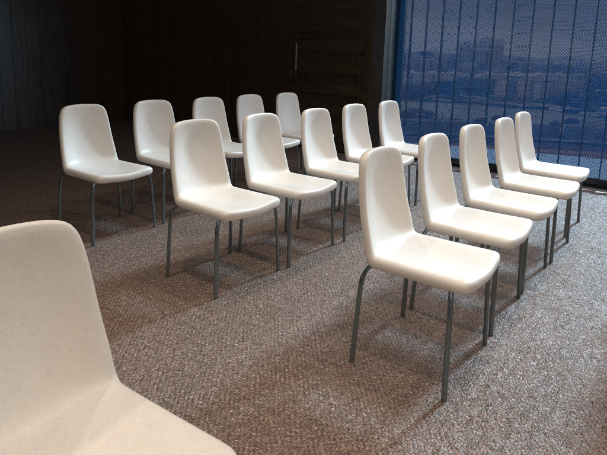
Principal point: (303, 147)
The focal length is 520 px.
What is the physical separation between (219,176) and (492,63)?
13.2ft

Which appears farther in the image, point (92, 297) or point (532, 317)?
point (532, 317)

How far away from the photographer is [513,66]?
5.84 metres

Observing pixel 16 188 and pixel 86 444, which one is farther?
pixel 16 188

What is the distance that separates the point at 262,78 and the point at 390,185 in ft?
18.3

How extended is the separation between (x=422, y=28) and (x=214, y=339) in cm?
507

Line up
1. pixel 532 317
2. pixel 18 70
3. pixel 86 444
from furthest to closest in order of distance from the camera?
pixel 18 70, pixel 532 317, pixel 86 444

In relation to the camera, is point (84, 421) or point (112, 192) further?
point (112, 192)

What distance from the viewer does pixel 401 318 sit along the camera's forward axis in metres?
2.62

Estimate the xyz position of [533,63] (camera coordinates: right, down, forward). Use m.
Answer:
(2.53, -0.93, 5.71)

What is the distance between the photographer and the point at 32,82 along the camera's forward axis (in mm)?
8453

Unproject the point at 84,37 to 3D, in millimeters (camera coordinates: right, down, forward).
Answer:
(-3824, -1927, 9071)

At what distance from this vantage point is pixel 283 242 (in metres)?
3.65

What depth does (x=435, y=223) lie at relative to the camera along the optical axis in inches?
104

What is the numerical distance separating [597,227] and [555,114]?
5.85 ft

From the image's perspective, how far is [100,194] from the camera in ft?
15.5

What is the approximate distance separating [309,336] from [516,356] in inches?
36.6

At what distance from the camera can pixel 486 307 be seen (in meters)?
2.36

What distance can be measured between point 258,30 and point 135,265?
517 centimetres

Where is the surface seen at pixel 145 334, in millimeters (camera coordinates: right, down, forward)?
(-730, 865, 2401)

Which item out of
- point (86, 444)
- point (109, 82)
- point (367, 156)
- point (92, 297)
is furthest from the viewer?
point (109, 82)

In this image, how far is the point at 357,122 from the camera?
4.61 meters

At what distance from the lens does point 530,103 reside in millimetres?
5776
